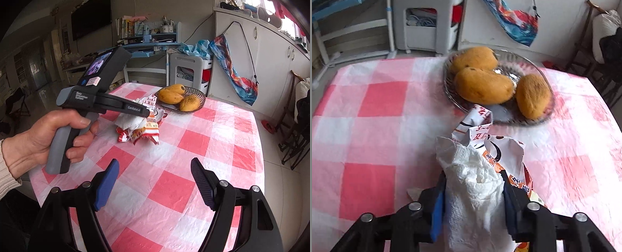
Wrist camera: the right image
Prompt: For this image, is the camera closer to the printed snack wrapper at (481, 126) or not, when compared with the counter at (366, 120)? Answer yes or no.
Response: Yes

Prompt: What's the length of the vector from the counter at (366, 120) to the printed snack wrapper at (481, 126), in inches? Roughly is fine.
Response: 5 inches

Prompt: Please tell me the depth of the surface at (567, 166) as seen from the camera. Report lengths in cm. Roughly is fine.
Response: 16 centimeters

